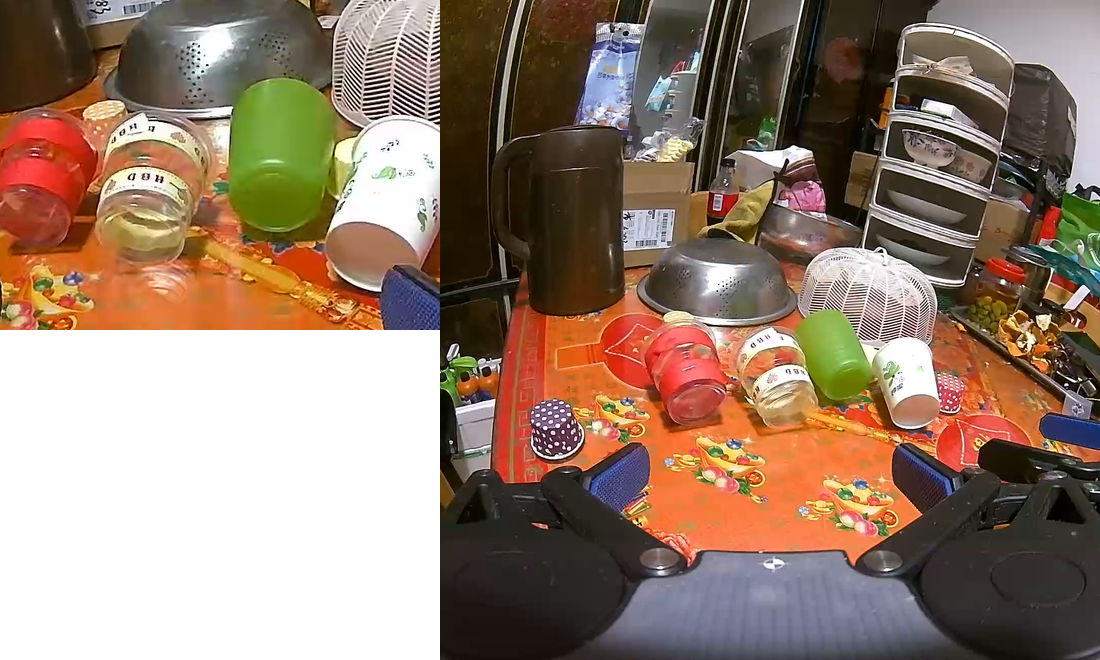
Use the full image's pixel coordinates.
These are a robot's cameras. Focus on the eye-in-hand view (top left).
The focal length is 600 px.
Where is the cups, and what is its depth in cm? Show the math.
Pixel: (280, 157)
Opposite edges: (229, 157), (333, 161)
Size in pixels = √((333 - 229)² + (161 - 157)²) = 104 px
Actual size ≈ 6.3 cm
Depth = focal length · actual size / size in pixels = 600 · 6.3 / 104 = 36.3 cm
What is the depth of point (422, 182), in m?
0.29
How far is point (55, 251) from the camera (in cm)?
38.2
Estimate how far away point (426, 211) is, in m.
0.28
